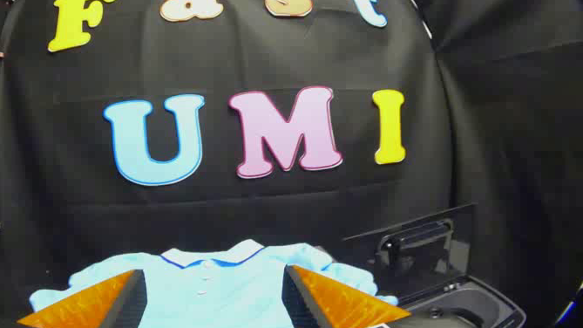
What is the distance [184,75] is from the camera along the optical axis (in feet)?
2.869

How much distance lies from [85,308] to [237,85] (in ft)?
3.083

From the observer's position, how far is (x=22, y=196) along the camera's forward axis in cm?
65.3

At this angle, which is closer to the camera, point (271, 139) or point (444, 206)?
point (271, 139)

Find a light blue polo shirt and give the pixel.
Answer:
[210, 305]

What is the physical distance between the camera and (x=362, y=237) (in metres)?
0.537

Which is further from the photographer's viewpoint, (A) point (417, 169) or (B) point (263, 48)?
(A) point (417, 169)

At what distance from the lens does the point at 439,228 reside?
0.589 metres

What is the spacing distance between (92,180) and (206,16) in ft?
2.621

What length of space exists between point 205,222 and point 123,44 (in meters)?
0.777

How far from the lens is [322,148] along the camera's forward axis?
40.29 inches

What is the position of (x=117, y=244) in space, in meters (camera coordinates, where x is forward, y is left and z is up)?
(0.786, 0.559, -0.321)

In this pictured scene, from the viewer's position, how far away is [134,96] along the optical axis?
0.816m

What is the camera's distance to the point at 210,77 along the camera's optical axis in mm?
904

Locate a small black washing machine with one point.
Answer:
[469,310]

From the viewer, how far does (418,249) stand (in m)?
0.561

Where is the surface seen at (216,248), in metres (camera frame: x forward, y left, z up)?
(0.898, 0.238, -0.327)

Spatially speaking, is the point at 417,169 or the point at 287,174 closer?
the point at 287,174

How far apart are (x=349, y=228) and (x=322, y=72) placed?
669 millimetres
